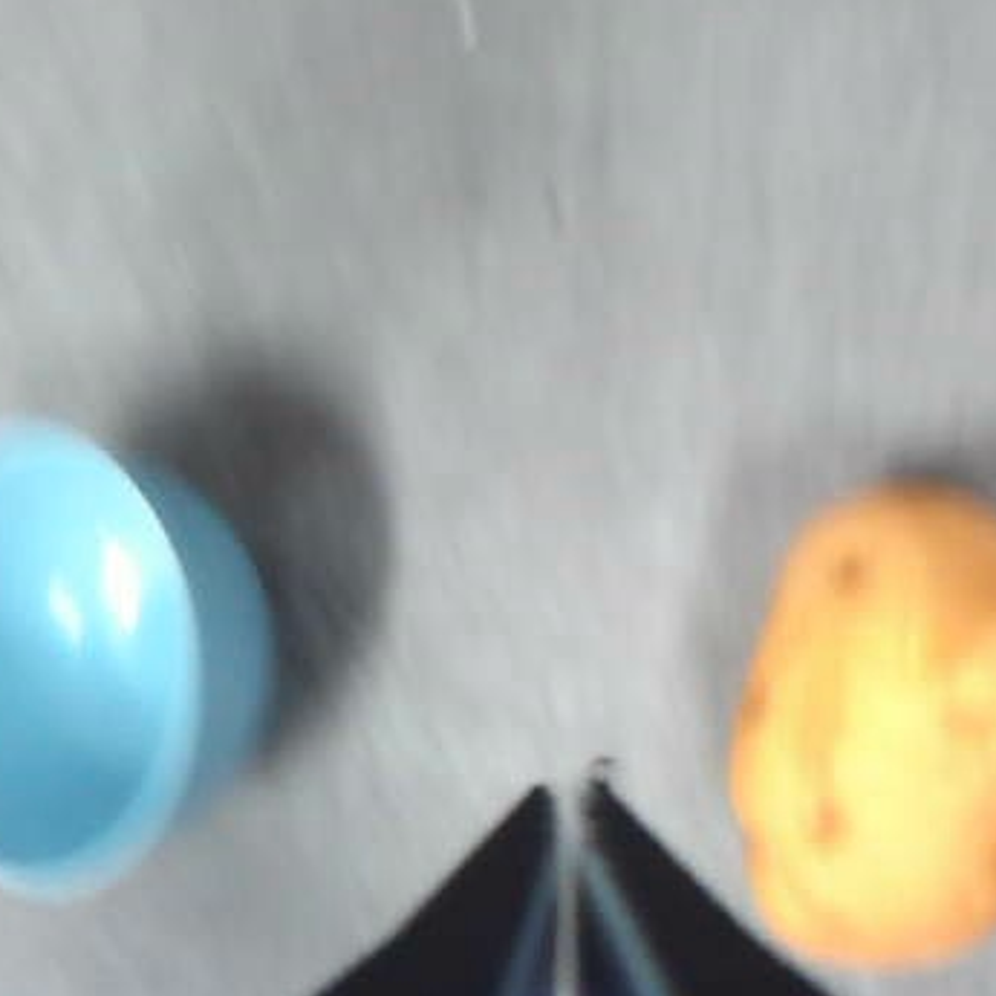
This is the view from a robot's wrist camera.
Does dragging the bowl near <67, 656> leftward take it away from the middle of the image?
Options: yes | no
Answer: yes
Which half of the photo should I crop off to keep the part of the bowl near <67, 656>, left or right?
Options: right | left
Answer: right
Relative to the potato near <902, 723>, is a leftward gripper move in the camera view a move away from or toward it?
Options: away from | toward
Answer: away from
